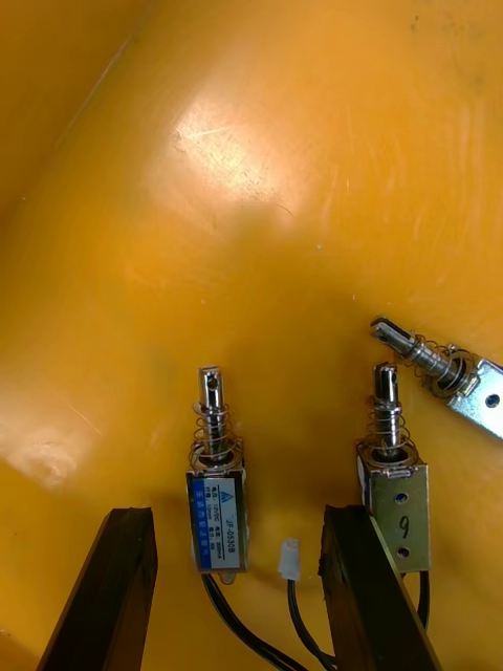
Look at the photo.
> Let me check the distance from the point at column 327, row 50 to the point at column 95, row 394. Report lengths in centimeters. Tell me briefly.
About 10.1 centimetres.
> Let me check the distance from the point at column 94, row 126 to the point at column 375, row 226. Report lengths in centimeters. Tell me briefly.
About 7.1 centimetres.
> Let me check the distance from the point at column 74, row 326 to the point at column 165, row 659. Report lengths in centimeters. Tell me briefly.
About 10.6 centimetres.
